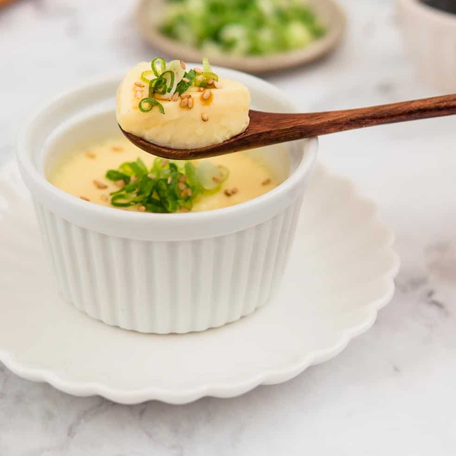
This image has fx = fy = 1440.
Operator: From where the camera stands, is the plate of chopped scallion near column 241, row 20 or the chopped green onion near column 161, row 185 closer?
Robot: chopped green onion
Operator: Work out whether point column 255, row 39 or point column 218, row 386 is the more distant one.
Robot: point column 255, row 39
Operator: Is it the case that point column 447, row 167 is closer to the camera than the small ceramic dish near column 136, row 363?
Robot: No.
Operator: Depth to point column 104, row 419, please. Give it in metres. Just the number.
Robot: 0.42
